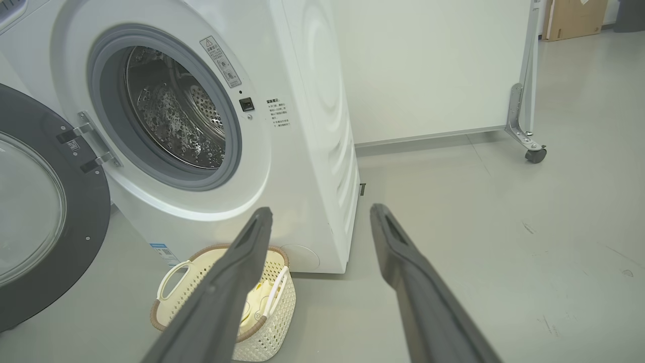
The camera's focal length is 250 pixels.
The distance from the camera to point <127, 179> is 608 mm.
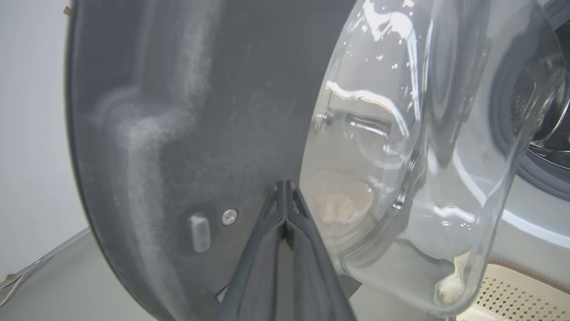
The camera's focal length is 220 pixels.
The distance from the camera to point <512, 221> is 374 mm.
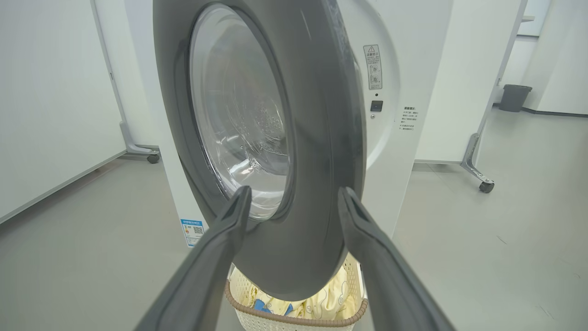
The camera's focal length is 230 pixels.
The distance from the camera to point <476, 115> is 1051 mm.
